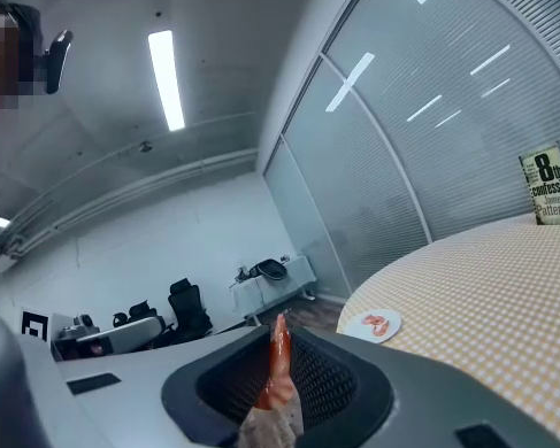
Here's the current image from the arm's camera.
### Assess if pixel <412, 130> is at a larger distance from the camera than pixel <193, 151>.
No

### Relative to the camera, is pixel <236, 252> nearer than pixel <376, 171>?
No

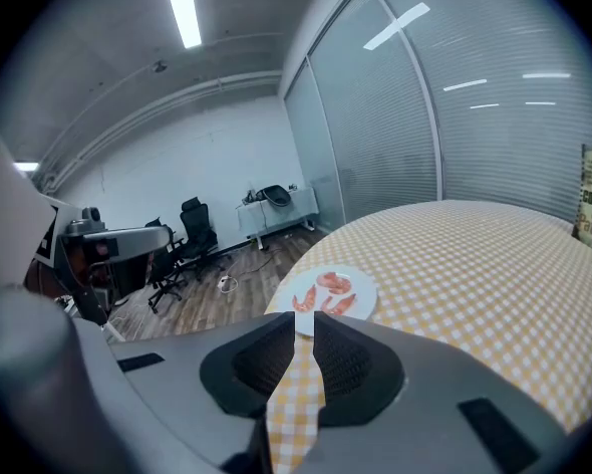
### Assess if the white plate located at <327, 288> is at a larger distance from the camera than pixel <228, 196>.
No

